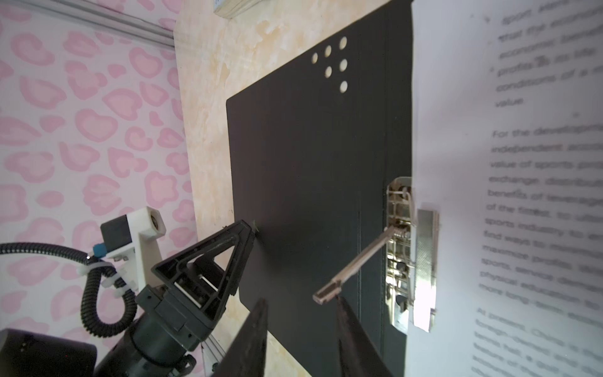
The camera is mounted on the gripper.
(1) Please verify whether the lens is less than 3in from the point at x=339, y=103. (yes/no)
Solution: no
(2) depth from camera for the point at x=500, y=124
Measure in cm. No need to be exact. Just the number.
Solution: 10
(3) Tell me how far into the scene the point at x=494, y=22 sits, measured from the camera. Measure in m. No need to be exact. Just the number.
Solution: 0.10
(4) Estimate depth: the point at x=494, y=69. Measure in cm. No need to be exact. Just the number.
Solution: 10
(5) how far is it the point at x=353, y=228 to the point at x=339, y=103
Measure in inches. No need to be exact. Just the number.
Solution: 4
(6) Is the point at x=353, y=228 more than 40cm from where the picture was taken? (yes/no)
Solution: no
